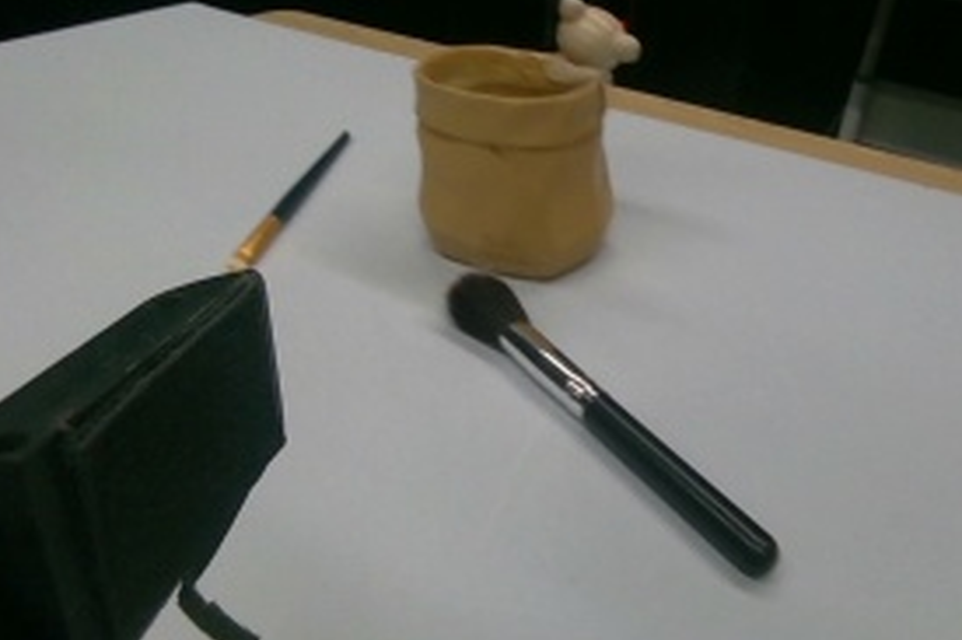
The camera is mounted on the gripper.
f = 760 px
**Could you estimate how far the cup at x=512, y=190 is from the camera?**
Roughly 12 inches.

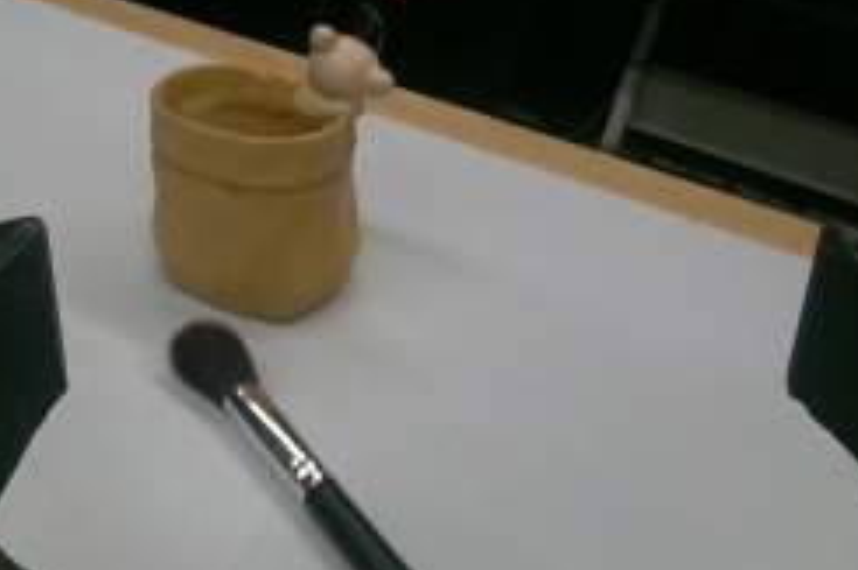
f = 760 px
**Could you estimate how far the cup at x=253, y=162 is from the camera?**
Roughly 10 inches.

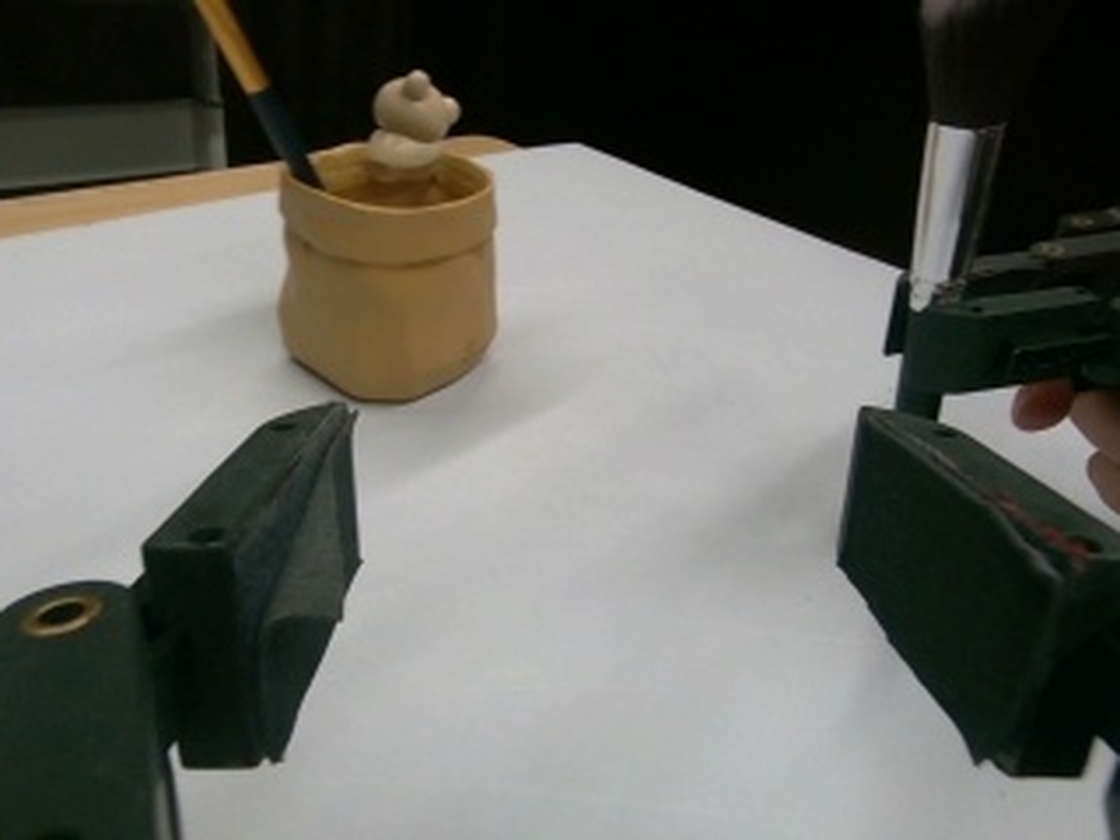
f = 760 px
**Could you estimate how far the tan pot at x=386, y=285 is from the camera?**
Roughly 10 inches.

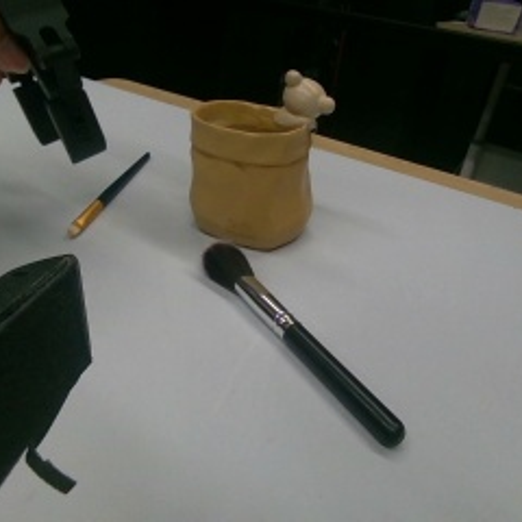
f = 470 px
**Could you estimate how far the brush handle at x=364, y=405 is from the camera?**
Roughly 8 inches.

